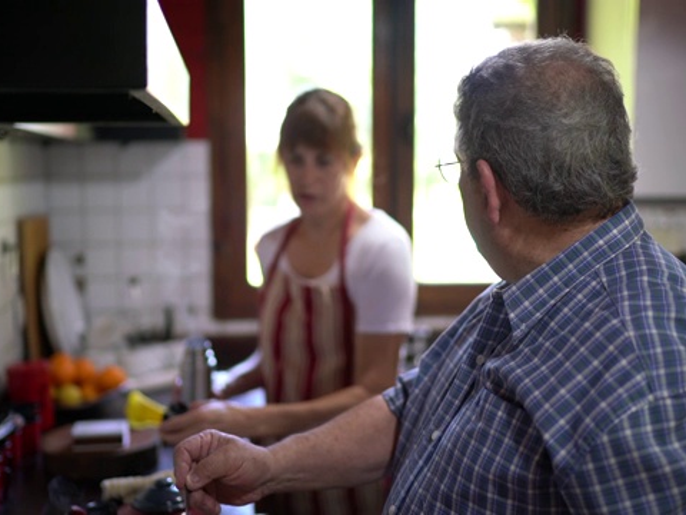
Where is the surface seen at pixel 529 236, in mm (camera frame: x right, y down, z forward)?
(228, -25, 1045)

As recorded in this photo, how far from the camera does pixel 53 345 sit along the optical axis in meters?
2.50

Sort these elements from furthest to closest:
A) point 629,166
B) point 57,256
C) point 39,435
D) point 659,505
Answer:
point 57,256 → point 39,435 → point 629,166 → point 659,505

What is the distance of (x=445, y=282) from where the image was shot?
3041mm

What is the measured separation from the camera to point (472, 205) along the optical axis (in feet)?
3.54

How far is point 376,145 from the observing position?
2.97 meters

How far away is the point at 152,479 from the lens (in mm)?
1470

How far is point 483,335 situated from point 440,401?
0.12m

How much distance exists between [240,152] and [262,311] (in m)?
1.04

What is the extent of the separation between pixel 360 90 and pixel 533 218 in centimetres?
201

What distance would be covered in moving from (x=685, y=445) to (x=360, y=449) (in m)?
0.64

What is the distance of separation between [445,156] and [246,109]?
1875 mm

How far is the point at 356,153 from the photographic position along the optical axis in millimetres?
1893

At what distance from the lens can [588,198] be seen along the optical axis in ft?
3.26

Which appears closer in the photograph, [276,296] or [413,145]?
[276,296]

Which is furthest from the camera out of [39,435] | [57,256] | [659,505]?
[57,256]

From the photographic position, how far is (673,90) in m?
2.83

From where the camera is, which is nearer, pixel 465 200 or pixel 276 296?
pixel 465 200

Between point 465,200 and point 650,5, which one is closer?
point 465,200

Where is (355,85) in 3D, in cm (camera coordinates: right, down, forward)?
(4, -60, 295)

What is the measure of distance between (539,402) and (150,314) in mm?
2168

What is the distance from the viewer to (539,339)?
3.26 ft

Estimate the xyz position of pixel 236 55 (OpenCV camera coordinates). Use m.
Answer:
(-0.36, -0.69, 2.90)
